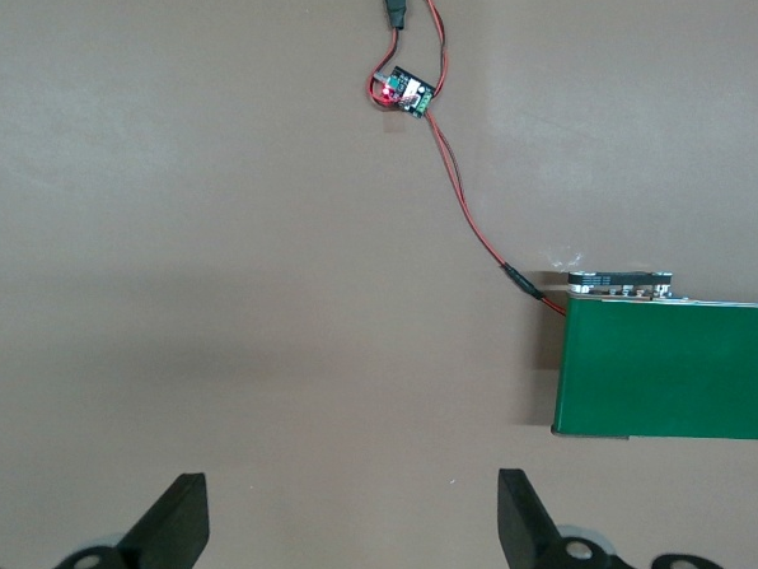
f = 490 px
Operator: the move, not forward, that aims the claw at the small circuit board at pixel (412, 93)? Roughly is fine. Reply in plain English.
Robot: To point right at the small circuit board at pixel (412, 93), I need to shift 4 cm right and 24 cm up.
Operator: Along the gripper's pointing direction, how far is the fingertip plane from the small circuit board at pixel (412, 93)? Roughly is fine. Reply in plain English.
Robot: To be level with the small circuit board at pixel (412, 93), the gripper must still advance 38 cm.
